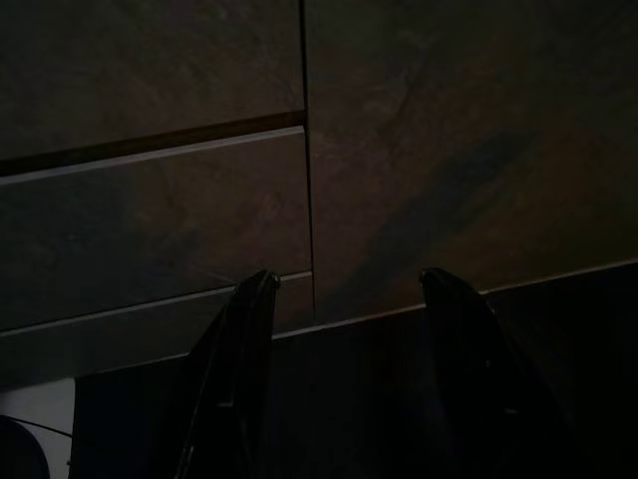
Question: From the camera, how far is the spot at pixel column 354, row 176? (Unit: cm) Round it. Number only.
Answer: 37

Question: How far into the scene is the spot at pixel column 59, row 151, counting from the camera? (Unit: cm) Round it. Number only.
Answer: 28

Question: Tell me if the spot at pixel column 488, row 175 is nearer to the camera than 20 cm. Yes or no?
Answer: no

